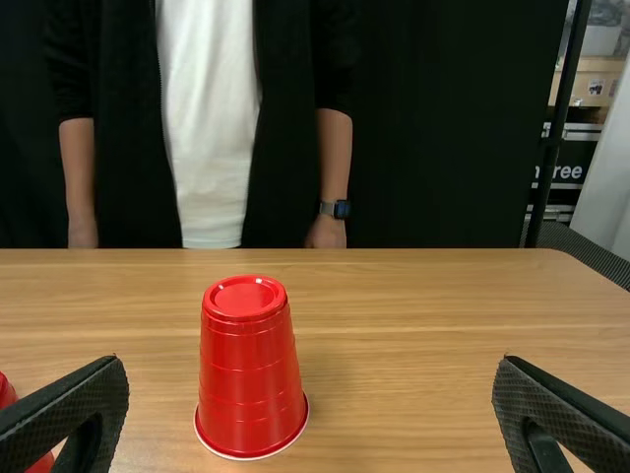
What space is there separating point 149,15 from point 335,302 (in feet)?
1.627

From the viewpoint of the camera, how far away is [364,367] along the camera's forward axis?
379 millimetres

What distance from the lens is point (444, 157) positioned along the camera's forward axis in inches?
36.92

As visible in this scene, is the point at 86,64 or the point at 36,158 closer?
the point at 86,64

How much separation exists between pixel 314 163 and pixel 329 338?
1.177 feet

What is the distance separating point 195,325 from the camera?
441 millimetres

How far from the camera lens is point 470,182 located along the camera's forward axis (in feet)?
3.194

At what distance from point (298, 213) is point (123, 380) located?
60.9cm

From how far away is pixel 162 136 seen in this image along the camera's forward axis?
24.38 inches

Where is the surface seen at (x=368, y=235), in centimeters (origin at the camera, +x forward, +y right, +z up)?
(98.8, 15.4, 0.8)

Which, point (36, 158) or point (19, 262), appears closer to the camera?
point (19, 262)

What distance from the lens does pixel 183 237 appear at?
0.686m

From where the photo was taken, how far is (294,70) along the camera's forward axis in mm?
619

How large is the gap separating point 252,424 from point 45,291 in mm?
393

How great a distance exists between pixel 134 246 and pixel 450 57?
78.5 cm

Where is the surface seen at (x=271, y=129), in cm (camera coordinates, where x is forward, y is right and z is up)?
(63.9, -6.3, 18.2)

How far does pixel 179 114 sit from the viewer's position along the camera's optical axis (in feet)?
1.986

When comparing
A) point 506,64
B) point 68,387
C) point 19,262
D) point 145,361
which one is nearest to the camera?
point 68,387

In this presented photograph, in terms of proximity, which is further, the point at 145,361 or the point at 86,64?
the point at 86,64

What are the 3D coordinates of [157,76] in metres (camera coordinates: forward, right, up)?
(0.587, -0.233, 0.251)

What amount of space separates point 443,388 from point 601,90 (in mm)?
2644

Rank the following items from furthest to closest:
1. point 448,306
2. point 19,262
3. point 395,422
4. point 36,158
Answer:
1. point 36,158
2. point 19,262
3. point 448,306
4. point 395,422

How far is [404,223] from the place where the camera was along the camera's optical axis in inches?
39.15
